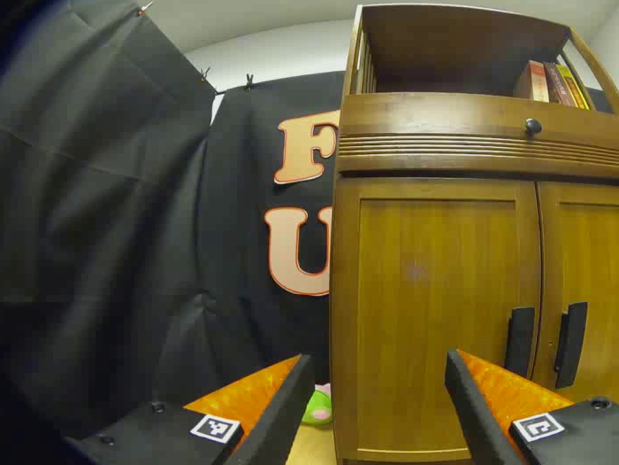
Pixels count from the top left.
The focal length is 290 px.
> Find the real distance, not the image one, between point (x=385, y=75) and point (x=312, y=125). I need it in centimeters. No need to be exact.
It's about 34 cm.
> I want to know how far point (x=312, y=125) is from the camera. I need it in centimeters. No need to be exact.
It's roughly 100 cm from the lens.
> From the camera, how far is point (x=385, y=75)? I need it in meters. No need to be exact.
0.78 m, roughly.
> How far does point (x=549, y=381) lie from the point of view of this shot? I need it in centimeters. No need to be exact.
Maybe 24 cm.
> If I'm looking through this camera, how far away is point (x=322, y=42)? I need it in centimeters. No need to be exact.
Approximately 170 cm.
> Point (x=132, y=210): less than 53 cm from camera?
nope
